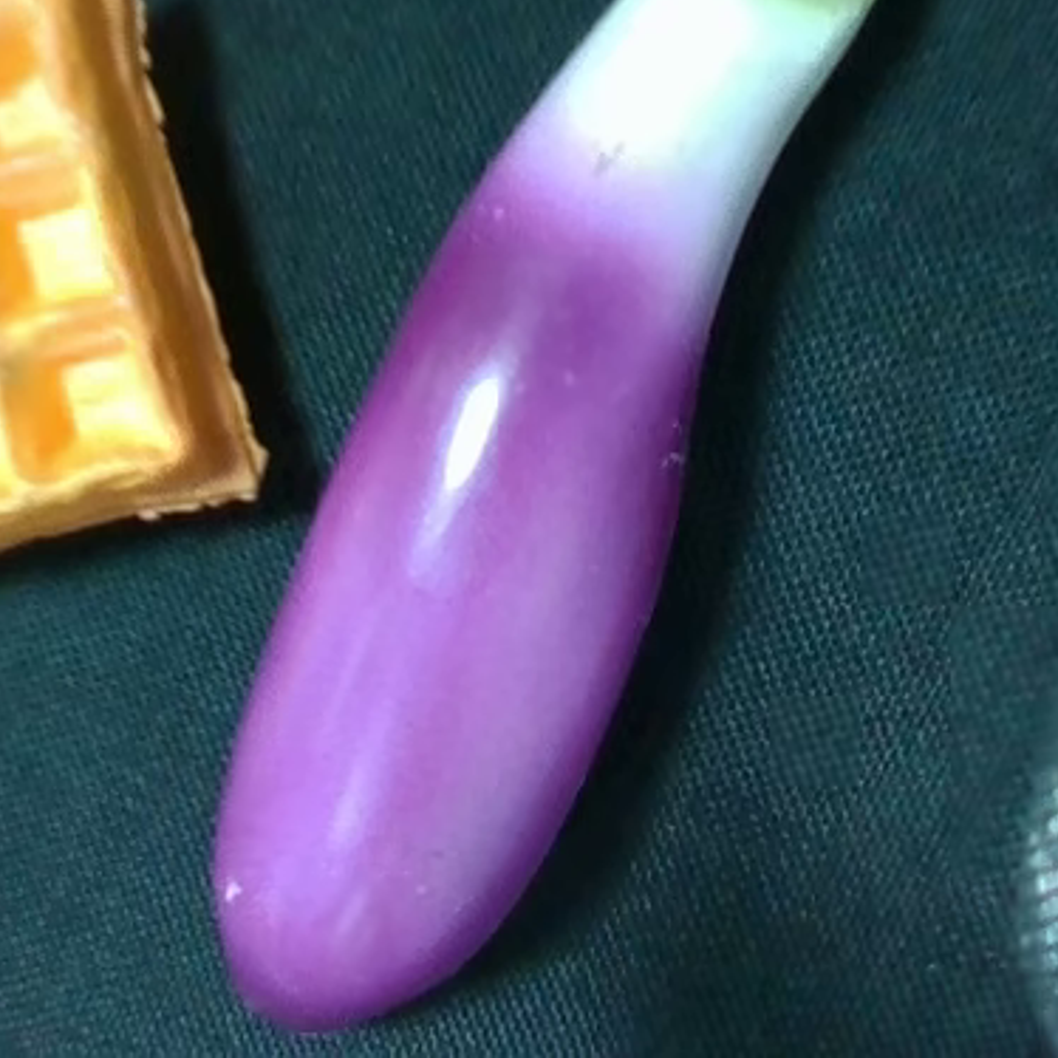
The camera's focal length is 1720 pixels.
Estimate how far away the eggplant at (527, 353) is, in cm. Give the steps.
Physical size ≈ 4.2 cm
Edge pixels: (411, 305), (690, 422)
Size in pixels = √((690 - 411)² + (422 - 305)²) = 303 px
Distance = focal length · physical size / size in pixels = 1720 · 4.2 / 303 = 23.8 cm
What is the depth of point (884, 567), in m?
0.26
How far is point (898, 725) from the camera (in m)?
0.26
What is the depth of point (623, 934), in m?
0.27
